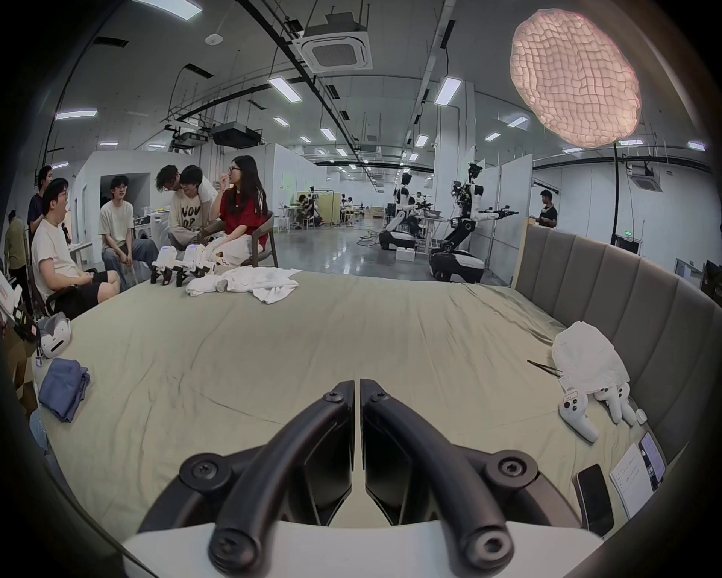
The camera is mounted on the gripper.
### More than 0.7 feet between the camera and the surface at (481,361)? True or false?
true

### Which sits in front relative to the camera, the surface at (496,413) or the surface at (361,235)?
surface at (496,413)

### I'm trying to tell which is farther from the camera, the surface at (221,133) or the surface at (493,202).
surface at (221,133)

